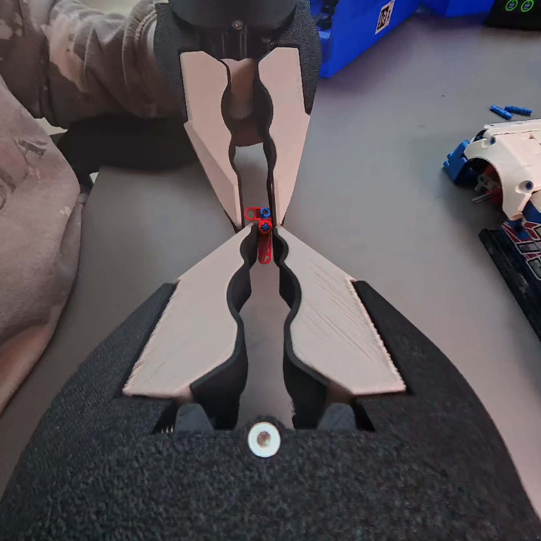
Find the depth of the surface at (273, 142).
150 mm
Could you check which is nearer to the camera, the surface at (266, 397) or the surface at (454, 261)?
the surface at (266, 397)
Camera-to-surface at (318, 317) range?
84 mm
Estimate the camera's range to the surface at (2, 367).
179 mm
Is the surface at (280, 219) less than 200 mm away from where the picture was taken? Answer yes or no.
yes
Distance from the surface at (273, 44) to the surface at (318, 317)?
166 mm
